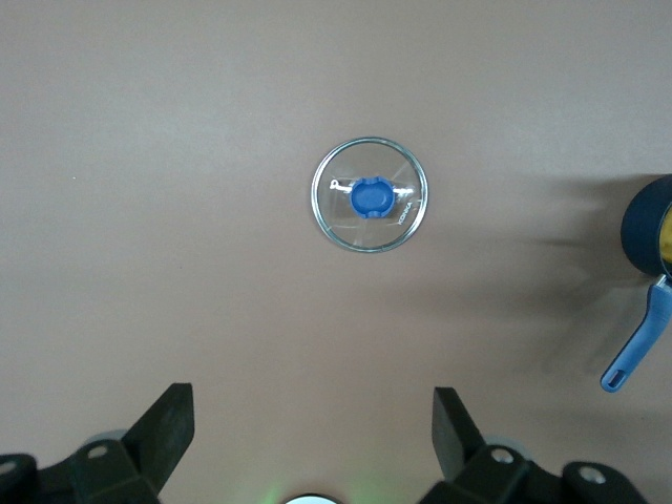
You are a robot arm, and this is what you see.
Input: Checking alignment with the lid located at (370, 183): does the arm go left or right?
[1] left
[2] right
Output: 2
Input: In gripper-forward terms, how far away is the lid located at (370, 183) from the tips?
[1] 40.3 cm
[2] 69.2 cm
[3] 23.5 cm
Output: 1
